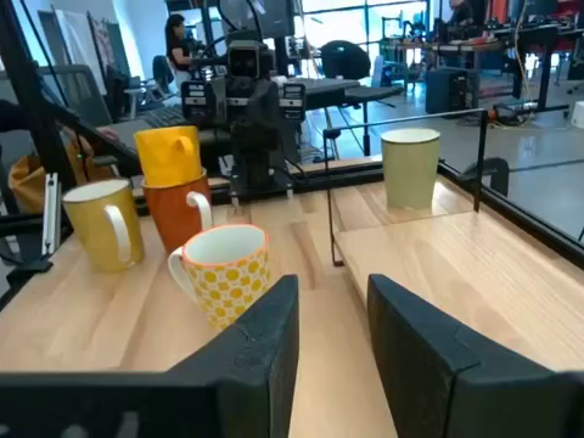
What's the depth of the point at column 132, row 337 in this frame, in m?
0.441 m
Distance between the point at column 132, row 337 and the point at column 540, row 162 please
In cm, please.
359.8 cm
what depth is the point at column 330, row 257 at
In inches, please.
21.6 in
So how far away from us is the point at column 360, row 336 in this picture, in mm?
400 mm
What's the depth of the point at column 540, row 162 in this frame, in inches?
125.9 in
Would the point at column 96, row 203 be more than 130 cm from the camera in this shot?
No
